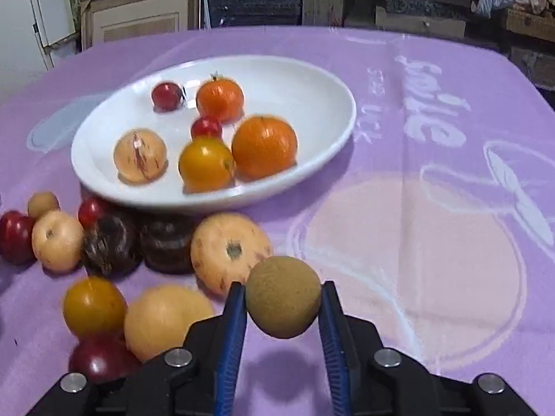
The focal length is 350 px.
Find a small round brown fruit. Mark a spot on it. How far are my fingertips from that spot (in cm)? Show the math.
Where the fingertips would meet: at (283, 303), depth ≈ 12.9 cm
Small round brown fruit: at (283, 304), depth ≈ 11.2 cm
Ahead = object depth - fingertip depth = 11.2 - 12.9 = -1.7 cm
Right of the fingertips ≈ 0.0 cm
Down from the fingertips ≈ -0.5 cm
Total distance = √(ahead² + right² + down²) = √((-1.7)² + 0.0² + (-0.5)²) = 1.8 cm
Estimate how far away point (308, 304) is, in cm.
11.3
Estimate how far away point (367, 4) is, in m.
1.211
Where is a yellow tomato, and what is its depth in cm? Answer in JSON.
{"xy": [94, 305], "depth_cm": 15.8}
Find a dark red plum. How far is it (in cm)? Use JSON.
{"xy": [97, 357], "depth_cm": 13.4}
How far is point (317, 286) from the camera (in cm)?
11.6
